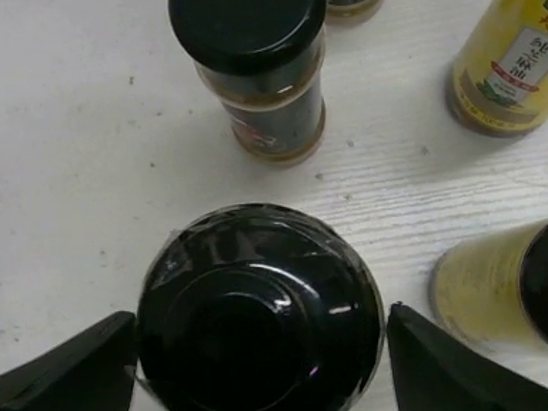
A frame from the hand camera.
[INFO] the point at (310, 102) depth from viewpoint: 189 millimetres
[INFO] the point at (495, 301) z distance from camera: 145 millimetres
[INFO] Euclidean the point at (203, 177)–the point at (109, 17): 88 millimetres
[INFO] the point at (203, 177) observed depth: 245 millimetres
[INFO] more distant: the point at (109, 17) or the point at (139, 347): the point at (109, 17)
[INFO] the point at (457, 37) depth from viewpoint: 246 millimetres
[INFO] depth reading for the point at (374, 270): 231 millimetres
